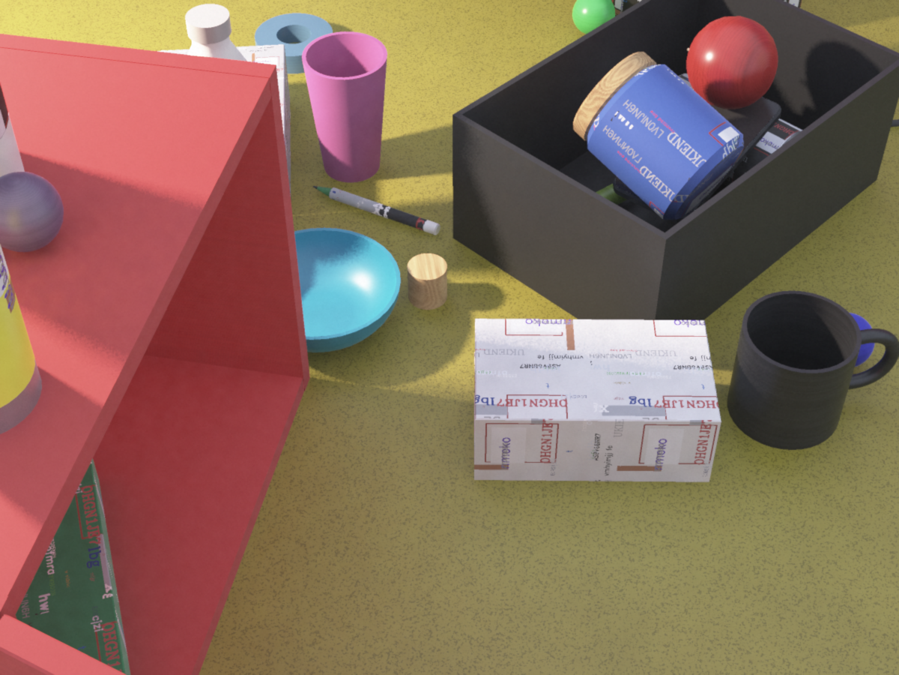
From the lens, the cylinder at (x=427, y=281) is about 1.039 metres away.
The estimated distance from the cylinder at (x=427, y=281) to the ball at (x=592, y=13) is 0.391 metres.
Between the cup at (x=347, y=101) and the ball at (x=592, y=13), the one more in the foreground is the cup.
